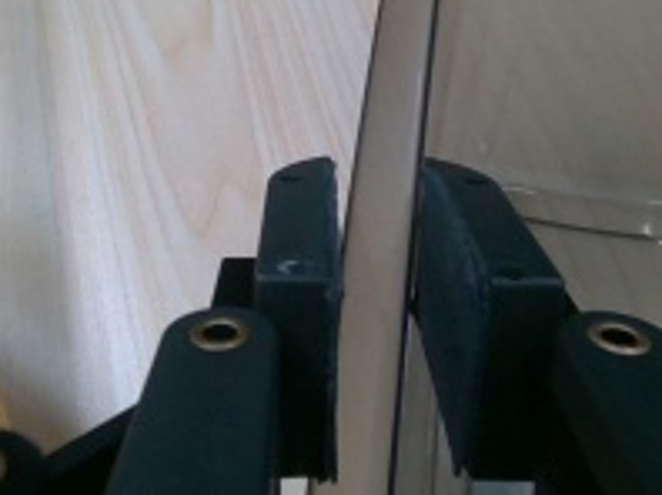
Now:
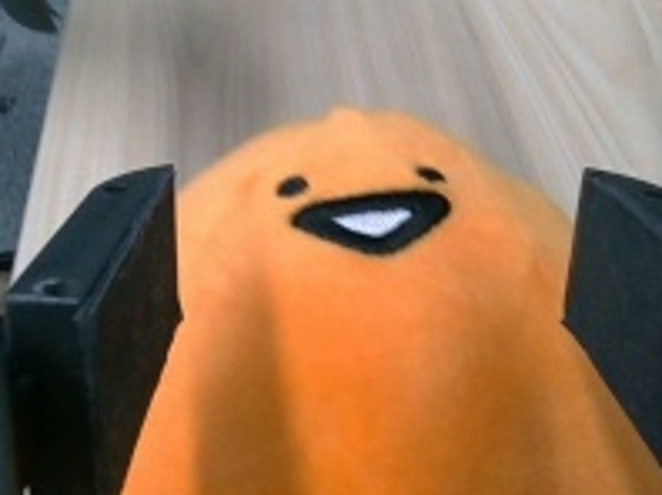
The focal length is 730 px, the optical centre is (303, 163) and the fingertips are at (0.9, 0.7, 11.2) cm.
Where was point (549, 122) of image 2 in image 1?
[91, 109]
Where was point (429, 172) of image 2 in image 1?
out of view
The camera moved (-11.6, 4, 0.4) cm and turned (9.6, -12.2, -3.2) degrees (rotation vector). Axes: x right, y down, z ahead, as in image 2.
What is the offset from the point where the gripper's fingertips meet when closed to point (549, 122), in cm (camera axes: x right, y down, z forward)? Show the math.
Same point in image 1: (91, 109)
Lens distortion: small
With the camera's turn undone = (91, 109) rotated by (-9.6, 12.2, 3.2) degrees = (252, 225)
Disparity in x = 252 − 549 = -297 px
Pixels from centre = 252 − 303 = -51 px
Depth = (focal length × move right − pixels from centre × move ahead) ÷ disparity = (730 × (-11.6) − (-51) × 0.4) ÷ (-297) = (-8468 − (-20.4)) ÷ (-297) = -8447.6 ÷ (-297) = 28.4 cm
Right of the camera = (x − centre x) × depth ÷ focal length = (549 − 303) × 28.4 ÷ 730 = 9.6 cm
Down from the camera = (y − centre y) × depth ÷ focal length = (122 − 163) × 28.4 ÷ 730 = -1.6 cm
From the fingertips = (right, down, depth) − fingertips = (9.6, -1.6, 28.4) − (0.9, 0.7, 11.2) = (8.7, -2.3, 17.2) cm
Is that point where the fingertips would close? no
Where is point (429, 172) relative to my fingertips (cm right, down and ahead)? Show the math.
Same point in image 1: out of view, so can't triangulate
Depth by eye ≈ 13.7 cm
Right of the camera = (x − centre x) × depth ÷ focal length = (429 − 303) × 13.7 ÷ 730 = 2.4 cm
Down from the camera = (y − centre y) × depth ÷ focal length = (172 − 163) × 13.7 ÷ 730 = 0.2 cm
From the fingertips = (right, down, depth) − fingertips = (2.4, 0.2, 13.7) − (0.9, 0.7, 11.2) = (1.5, -0.5, 2.5) cm
Is that point where the fingertips would close? no
